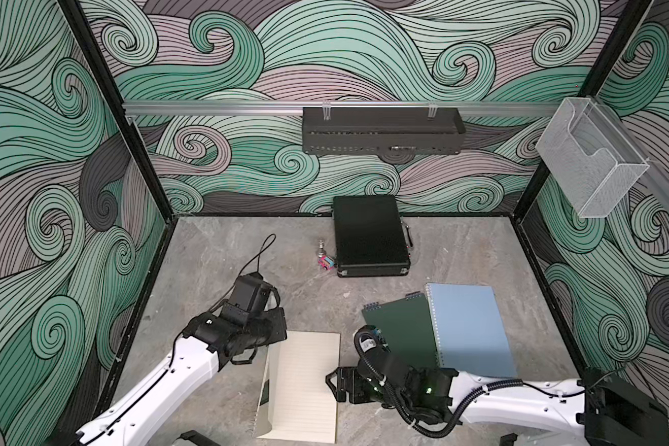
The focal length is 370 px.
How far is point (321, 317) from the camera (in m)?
0.997
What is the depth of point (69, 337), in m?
0.806
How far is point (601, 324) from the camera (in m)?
0.915
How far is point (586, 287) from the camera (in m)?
0.968
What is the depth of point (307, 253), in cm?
114.0
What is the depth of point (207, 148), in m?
1.096
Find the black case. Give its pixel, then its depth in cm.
(368, 231), 111.8 cm
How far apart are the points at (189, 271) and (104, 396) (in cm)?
37.5
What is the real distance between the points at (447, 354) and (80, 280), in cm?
88.7
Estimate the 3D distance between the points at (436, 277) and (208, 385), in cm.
67.7
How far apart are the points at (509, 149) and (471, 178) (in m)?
0.134
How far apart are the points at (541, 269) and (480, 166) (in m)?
0.377
